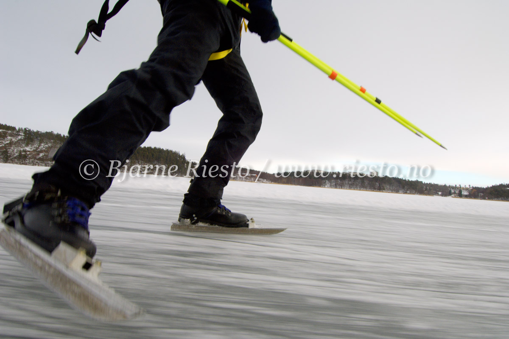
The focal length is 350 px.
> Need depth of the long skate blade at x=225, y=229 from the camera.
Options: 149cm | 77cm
149cm
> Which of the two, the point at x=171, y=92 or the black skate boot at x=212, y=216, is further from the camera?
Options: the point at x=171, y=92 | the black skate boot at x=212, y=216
the black skate boot at x=212, y=216
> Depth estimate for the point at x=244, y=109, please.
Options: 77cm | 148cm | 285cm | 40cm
148cm
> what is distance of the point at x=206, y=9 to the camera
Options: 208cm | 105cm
105cm
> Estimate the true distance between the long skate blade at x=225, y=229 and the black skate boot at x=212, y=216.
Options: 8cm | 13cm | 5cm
8cm
